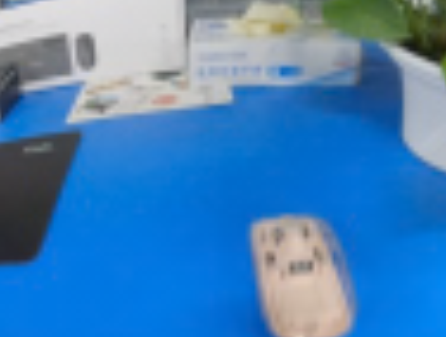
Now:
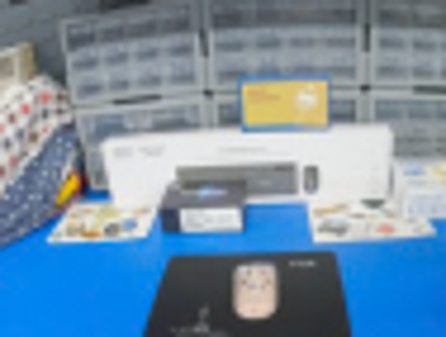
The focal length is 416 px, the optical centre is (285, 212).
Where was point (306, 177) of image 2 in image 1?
[79, 50]
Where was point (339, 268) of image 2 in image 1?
[77, 150]
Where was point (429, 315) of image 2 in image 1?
[172, 207]
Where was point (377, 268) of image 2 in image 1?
[127, 146]
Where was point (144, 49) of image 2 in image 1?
out of view
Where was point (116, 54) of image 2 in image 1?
out of view
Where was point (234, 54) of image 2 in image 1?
out of view
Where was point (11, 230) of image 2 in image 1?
out of view
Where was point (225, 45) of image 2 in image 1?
out of view
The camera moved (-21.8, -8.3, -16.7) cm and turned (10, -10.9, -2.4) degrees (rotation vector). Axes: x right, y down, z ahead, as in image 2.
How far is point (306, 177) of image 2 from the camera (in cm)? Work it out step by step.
Match in image 1: (79, 50)
Lens distortion: too large to triangulate
Depth by eye: about 75.8 cm
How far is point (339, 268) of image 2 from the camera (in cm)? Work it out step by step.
Match in image 1: (77, 150)
Lens distortion: too large to triangulate
Depth by eye: about 60.9 cm
